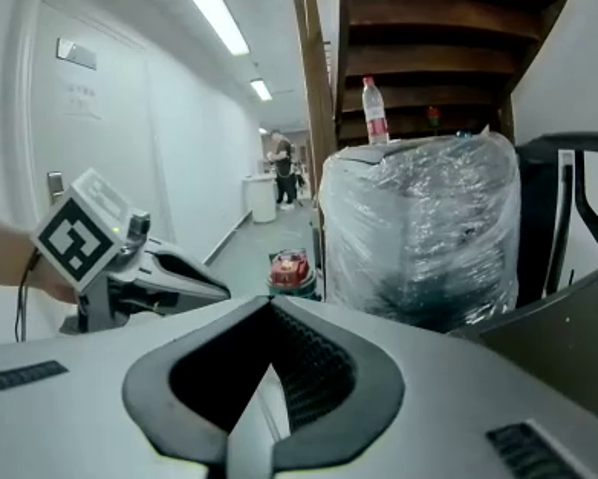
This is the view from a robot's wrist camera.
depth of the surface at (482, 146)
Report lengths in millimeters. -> 453
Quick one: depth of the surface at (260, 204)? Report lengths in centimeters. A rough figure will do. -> 362
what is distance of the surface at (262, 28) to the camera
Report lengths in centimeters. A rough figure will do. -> 176
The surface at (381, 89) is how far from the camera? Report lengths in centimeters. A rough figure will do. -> 113
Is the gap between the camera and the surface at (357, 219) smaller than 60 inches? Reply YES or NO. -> YES
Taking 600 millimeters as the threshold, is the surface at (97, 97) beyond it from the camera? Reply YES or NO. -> YES
